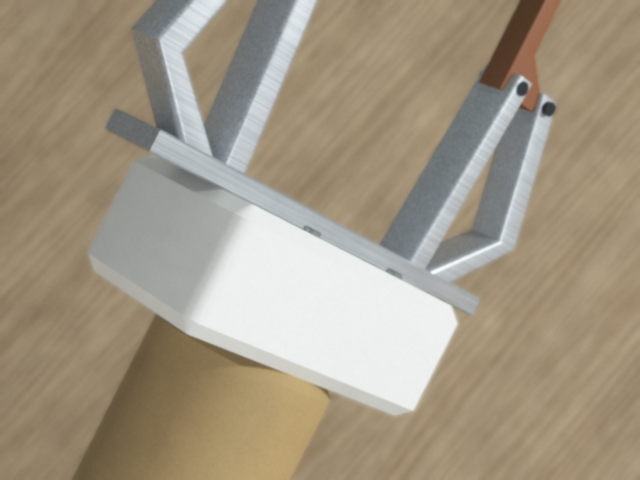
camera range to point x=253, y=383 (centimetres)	34.0
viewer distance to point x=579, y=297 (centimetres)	128.8
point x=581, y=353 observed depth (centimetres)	128.3
